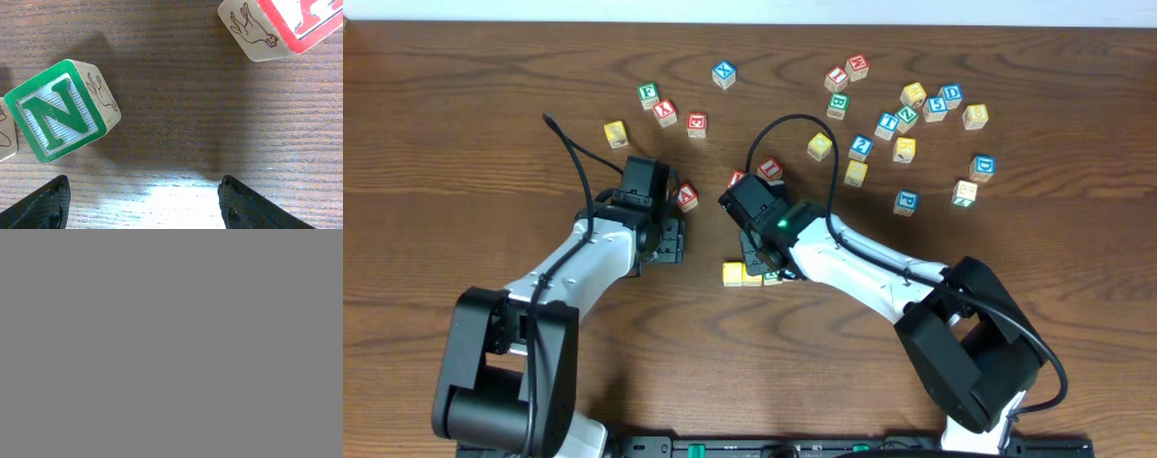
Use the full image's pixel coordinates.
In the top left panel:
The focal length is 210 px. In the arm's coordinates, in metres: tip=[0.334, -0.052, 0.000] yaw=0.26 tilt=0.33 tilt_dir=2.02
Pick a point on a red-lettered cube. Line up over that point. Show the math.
Red-lettered cube: pixel (281, 26)
Where the gripper would land: (142, 177)
Gap right in the picture: about 0.044 m
Gap up in the picture: about 0.065 m
Picture right, in the arm's axes = (cos(yaw), sin(yaw)) = (cos(0.26), sin(0.26)) = (0.966, 0.257)
Picture up, in the arm's axes = (-sin(yaw), cos(yaw)) = (-0.257, 0.966)
Move = gap right * picture right + gap up * picture up = 0.044 * (0.966, 0.257) + 0.065 * (-0.257, 0.966) = (0.026, 0.074) m
Goal = tip + move = (0.334, -0.052) + (0.026, 0.074) = (0.360, 0.022) m
Distance to move = sqrt(0.026^2 + 0.074^2) = 0.078 m
Lined up before the move (within 0.02 m)? 0.078 >= 0.02, so no
